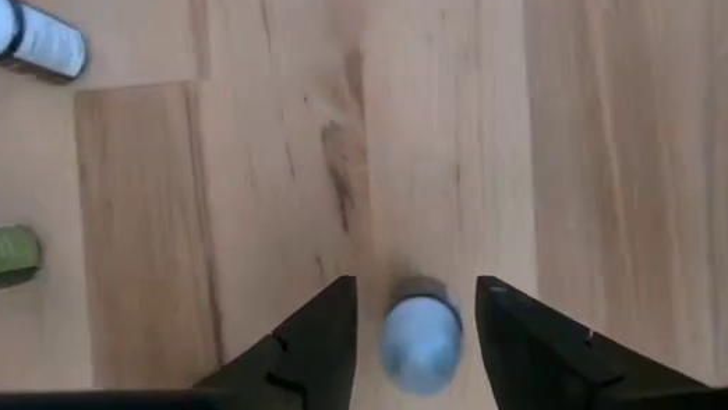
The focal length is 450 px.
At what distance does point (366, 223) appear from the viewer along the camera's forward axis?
5.14 inches

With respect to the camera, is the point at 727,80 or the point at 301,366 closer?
the point at 301,366

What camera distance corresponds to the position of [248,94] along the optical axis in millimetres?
135

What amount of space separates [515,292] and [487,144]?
0.155 feet

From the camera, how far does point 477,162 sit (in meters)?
0.13

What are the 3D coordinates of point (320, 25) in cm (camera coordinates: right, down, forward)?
(-1.2, -5.1, 13.1)

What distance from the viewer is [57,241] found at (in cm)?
14.4

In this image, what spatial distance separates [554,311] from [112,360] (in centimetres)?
13.2

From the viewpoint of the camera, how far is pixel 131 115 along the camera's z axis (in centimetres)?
14.0

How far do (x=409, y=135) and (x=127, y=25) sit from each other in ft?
0.30

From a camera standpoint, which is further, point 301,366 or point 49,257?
point 49,257

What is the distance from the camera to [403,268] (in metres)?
0.13

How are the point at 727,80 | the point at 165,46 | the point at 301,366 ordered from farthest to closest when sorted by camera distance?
the point at 165,46, the point at 727,80, the point at 301,366

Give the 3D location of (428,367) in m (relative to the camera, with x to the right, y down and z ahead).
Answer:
(0.015, 0.037, 0.103)

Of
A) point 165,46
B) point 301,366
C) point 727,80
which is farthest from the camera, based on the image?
point 165,46

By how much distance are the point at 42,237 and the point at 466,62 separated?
140 millimetres

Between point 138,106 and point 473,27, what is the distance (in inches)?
3.99

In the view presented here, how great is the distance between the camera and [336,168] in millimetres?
131

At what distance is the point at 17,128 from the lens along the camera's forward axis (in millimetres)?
145

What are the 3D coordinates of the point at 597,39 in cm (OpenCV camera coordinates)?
(6.3, -4.5, 12.1)

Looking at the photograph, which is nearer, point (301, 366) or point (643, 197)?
point (301, 366)

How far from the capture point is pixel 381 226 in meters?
0.13

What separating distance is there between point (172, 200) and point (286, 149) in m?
0.04
